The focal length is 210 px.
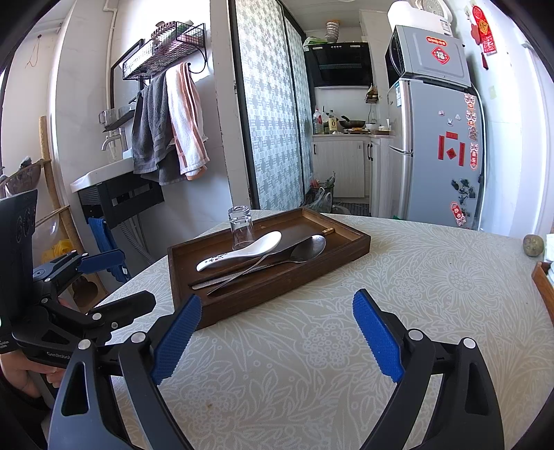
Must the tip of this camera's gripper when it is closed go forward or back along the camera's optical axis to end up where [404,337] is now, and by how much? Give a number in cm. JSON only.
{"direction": "back", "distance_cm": 6.6}

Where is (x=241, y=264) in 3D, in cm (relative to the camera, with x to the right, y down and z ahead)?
(-4.8, 4.3, 28.7)

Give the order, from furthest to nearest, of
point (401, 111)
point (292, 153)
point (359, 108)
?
point (359, 108)
point (292, 153)
point (401, 111)

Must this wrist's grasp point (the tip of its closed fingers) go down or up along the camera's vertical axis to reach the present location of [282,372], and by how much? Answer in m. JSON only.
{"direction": "down", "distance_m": 0.083}

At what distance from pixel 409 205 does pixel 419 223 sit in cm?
47.4

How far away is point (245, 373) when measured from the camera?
15.6cm

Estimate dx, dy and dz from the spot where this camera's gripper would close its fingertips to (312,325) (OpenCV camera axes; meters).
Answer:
(0.035, 0.057, 0.071)

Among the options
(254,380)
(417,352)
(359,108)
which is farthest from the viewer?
(359,108)

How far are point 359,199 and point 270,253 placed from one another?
2059 millimetres

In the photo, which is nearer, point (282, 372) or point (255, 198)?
point (282, 372)

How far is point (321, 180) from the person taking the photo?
2.143 metres

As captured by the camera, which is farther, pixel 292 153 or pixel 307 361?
pixel 292 153

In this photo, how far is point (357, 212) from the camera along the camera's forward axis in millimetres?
1915

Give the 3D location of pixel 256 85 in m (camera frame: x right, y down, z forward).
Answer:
(-0.105, -0.790, 0.933)

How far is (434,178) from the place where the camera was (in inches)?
26.20

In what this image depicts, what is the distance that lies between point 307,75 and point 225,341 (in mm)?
2726

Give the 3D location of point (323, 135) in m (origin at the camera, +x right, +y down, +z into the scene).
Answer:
(0.471, -0.992, 1.947)

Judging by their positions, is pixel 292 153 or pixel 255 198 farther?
pixel 292 153

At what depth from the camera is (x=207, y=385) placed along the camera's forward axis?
144 millimetres

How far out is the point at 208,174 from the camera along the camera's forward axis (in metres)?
0.762

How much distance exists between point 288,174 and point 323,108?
1164 mm

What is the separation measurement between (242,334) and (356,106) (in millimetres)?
2597

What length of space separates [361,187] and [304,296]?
2.068m

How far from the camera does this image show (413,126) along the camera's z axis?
61.7 cm

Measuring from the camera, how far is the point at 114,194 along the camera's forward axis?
26.43 inches

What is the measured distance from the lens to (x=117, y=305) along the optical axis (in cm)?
10.7

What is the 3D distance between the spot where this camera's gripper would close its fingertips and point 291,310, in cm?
10.7
